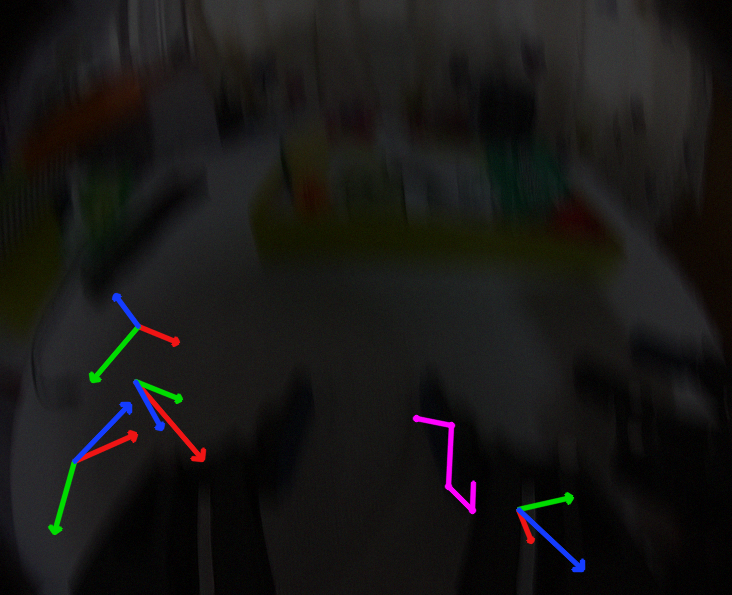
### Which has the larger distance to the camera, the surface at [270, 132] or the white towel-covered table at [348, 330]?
Probably the surface at [270, 132].

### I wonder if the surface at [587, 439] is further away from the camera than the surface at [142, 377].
No.

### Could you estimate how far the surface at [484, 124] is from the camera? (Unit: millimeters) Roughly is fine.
334 mm from the camera.

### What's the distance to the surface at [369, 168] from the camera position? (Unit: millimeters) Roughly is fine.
166 mm, roughly.

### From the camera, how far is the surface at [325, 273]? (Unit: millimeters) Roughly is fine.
Roughly 168 mm from the viewpoint.

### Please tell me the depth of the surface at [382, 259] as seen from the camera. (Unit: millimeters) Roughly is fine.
Its depth is about 172 mm.

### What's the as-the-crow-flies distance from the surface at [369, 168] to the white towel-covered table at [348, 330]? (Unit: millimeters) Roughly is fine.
Around 105 mm, point to point.

